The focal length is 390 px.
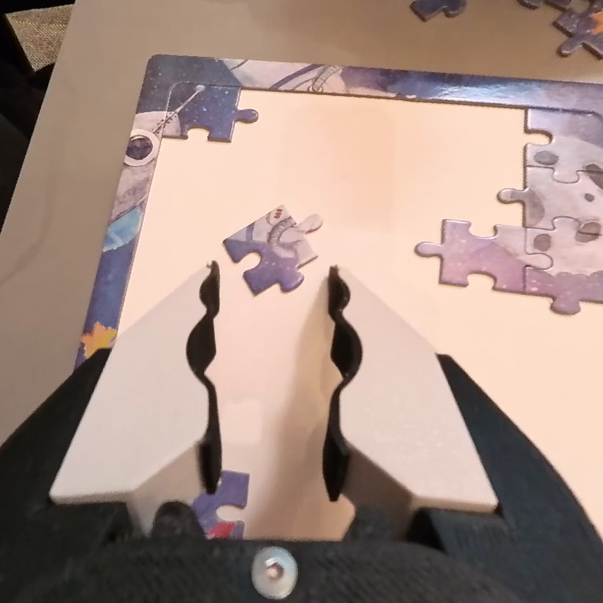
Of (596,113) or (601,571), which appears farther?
(596,113)

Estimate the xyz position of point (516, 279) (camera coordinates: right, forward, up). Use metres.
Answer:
(0.082, 0.158, 0.008)

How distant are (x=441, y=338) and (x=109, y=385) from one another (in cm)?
11.9

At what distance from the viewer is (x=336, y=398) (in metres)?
0.081

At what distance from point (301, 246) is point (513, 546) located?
0.400ft

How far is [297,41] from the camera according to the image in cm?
18.4

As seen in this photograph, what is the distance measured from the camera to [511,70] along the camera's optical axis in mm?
179

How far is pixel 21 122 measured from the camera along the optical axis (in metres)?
0.231

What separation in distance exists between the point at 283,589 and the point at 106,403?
47mm

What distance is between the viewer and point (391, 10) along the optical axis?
18.7 centimetres

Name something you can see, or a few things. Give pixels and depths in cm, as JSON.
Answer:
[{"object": "table", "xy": [13, 291], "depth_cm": 15.7}]

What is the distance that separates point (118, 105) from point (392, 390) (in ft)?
0.586

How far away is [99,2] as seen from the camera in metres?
0.190

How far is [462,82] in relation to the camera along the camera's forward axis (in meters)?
0.178

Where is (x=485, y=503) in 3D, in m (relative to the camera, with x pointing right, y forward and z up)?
(0.029, 0.064, -0.032)

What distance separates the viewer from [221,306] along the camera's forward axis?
15.5 centimetres
